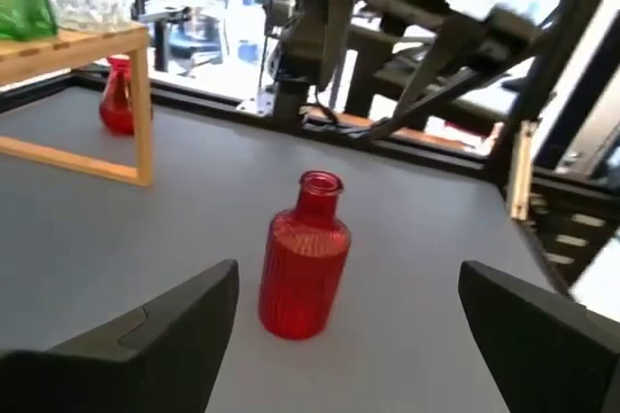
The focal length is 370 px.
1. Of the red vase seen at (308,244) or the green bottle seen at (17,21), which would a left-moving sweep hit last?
The green bottle.
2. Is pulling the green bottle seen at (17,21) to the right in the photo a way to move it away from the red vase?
No.
